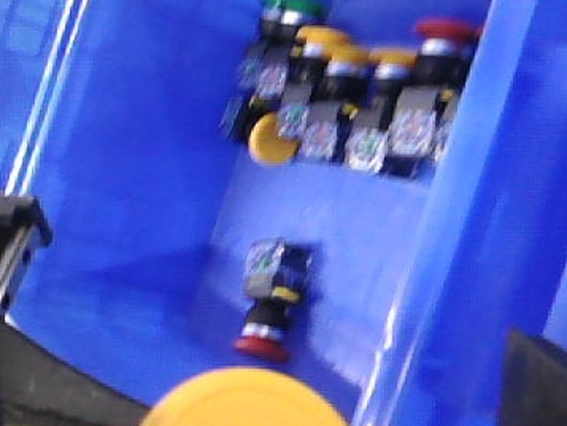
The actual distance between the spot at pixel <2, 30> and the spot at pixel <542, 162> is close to 0.85m.
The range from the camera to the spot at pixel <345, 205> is 0.50m.
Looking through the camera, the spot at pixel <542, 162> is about 0.21m away.
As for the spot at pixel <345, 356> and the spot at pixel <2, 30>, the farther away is the spot at pixel <2, 30>.
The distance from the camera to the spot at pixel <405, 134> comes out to 0.43m.
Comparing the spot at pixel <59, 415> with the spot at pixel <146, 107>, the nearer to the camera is the spot at pixel <59, 415>.
